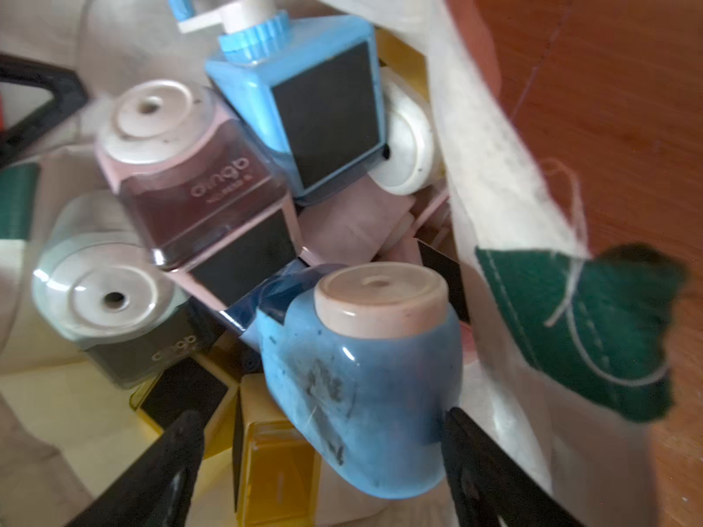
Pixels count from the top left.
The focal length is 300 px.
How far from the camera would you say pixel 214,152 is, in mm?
Its depth is about 107 mm.
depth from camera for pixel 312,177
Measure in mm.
123 mm from the camera.
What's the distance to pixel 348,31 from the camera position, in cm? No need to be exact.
10 cm.
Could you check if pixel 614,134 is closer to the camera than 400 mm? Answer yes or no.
yes
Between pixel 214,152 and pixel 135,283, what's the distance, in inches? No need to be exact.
Straight line: 3 in.
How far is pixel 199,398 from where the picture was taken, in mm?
Roughly 165 mm.
